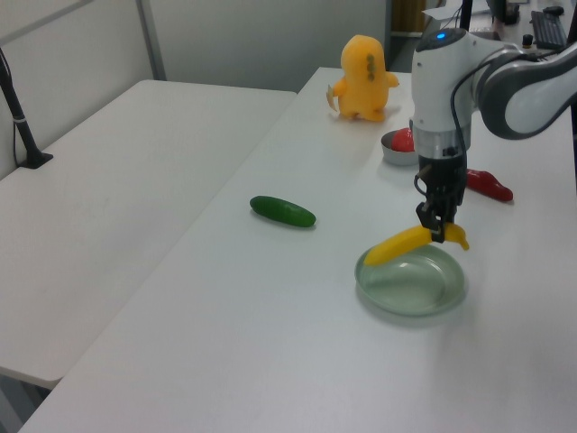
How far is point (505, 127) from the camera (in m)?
0.737
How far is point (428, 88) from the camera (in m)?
0.799
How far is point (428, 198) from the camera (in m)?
0.909
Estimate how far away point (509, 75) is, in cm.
71.9
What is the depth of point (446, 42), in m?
0.768
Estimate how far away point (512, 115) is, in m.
0.721
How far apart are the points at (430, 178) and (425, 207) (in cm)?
4.8
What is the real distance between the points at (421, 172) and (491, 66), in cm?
20.7
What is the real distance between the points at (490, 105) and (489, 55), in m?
0.103
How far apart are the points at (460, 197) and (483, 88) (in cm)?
26.2
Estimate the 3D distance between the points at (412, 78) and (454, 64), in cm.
6.9
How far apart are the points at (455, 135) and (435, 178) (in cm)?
8.2
